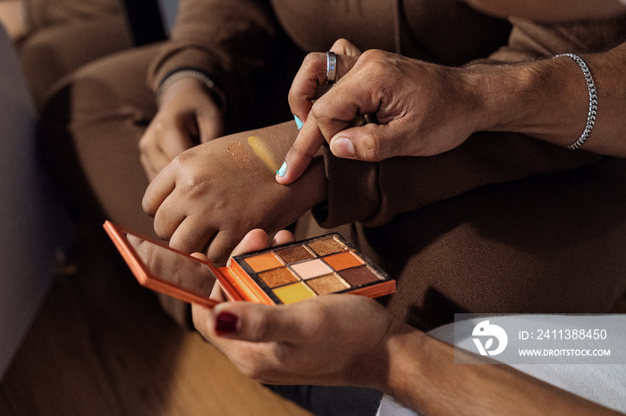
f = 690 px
Whats the length of the eyeshadow pan at pixel (327, 284) about 2.3 cm
How far is it from the eyeshadow palette at pixel (254, 270) over to the eyeshadow pan at pixel (327, 284)? about 4.2 cm
